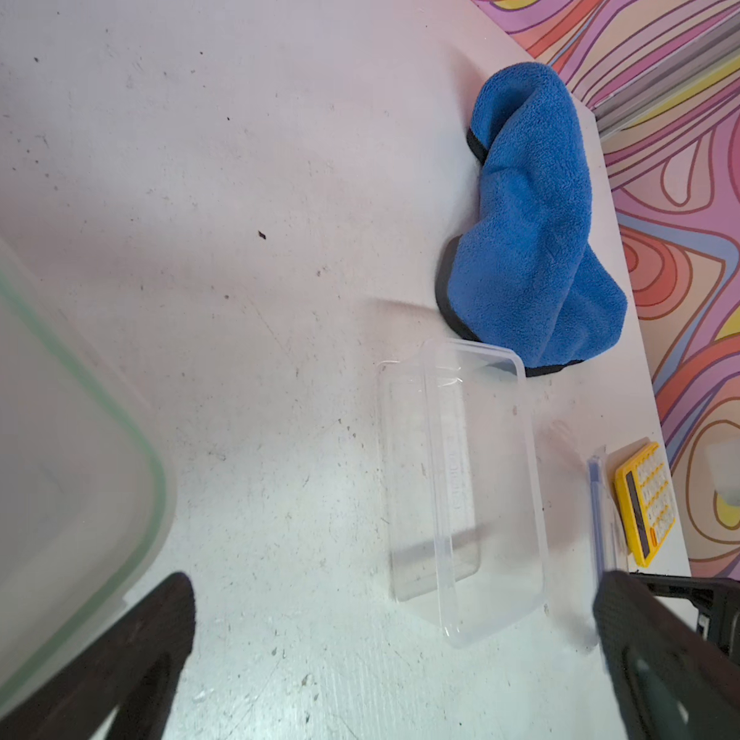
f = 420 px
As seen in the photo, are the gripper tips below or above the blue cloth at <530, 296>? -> below
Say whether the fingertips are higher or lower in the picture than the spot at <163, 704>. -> higher
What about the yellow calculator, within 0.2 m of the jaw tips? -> nope
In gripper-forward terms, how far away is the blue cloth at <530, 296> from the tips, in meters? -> 0.241
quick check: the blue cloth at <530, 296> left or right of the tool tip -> right
